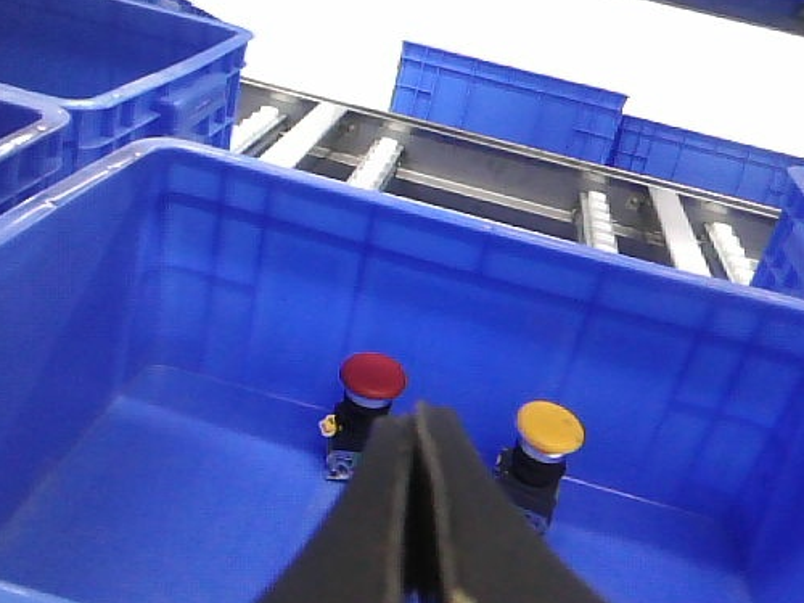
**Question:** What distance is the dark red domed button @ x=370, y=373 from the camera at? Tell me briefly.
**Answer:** In camera coordinates, the dark red domed button @ x=370, y=373 has a depth of 45.4cm.

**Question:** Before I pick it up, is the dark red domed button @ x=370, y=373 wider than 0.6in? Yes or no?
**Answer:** yes

